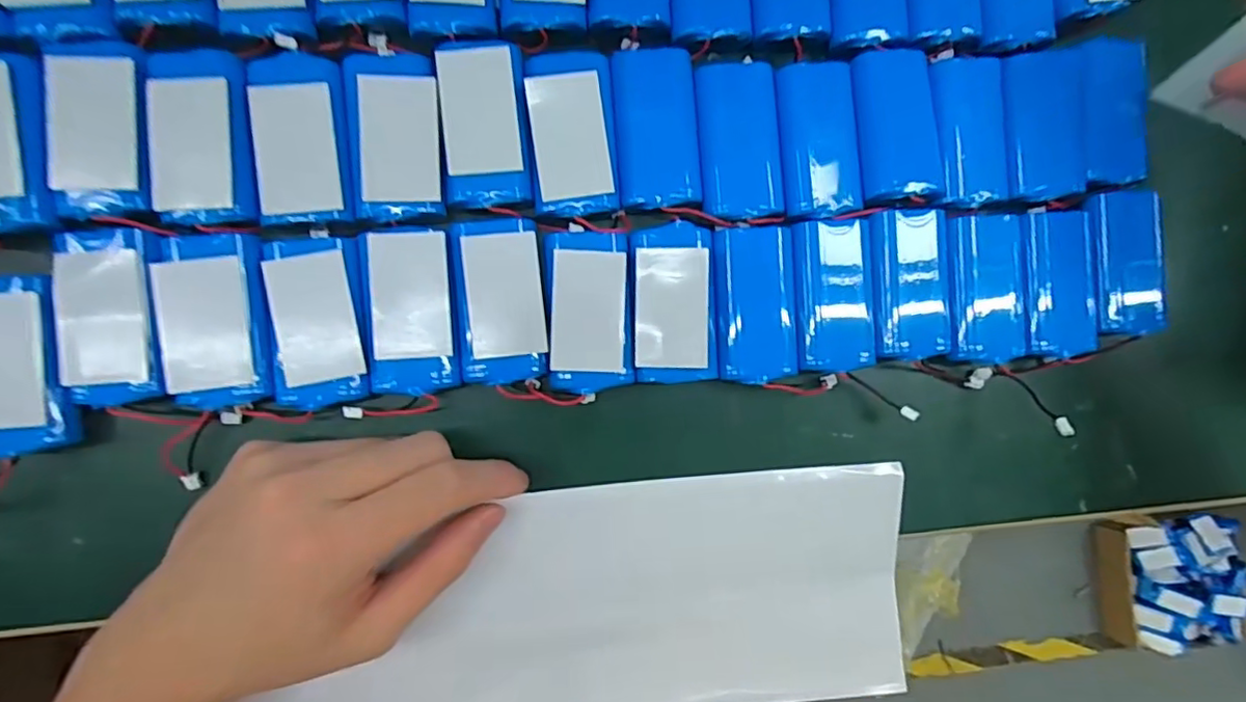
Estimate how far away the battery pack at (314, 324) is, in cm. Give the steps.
Endpoints: (302, 238), (319, 410)
True size ≈ 7.0 cm
Size in the image = √((319 − 302)² + (410 − 238)²) = 173 px
Focal length ≈ 630 px
Depth = focal length × true size ÷ size in the image = 630 × 7.0 ÷ 173 = 25.5 cm
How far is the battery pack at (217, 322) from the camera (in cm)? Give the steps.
Endpoints: (199, 235), (221, 410)
True size ≈ 6.9 cm
Size in the image = √((221 − 199)² + (410 − 235)²) = 176 px
Depth = focal length × true size ÷ size in the image = 630 × 6.9 ÷ 176 = 24.7 cm
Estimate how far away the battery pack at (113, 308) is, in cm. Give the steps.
Endpoints: (93, 229), (113, 405)
True size ≈ 6.8 cm
Size in the image = √((113 − 93)² + (405 − 229)²) = 177 px
Depth = focal length × true size ÷ size in the image = 630 × 6.8 ÷ 177 = 24.2 cm
